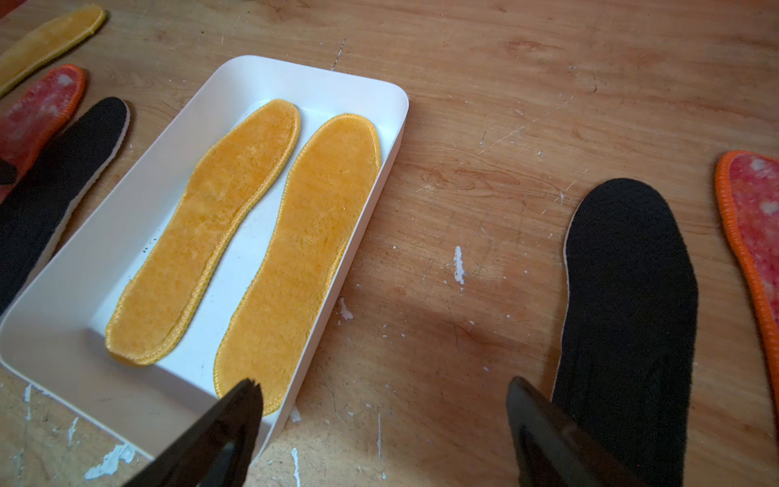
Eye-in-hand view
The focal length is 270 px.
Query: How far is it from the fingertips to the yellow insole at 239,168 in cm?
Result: 22.1 cm.
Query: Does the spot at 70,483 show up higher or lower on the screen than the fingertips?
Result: Lower.
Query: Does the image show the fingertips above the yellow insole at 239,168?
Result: No.
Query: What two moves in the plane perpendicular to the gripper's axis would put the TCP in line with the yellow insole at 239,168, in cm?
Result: 12.7 cm left, then 3.1 cm up.
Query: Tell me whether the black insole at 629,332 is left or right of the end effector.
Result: Right.
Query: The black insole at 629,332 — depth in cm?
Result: 17.4 cm.
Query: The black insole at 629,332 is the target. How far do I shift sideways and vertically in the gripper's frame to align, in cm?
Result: 15.8 cm right, then 4.1 cm down.
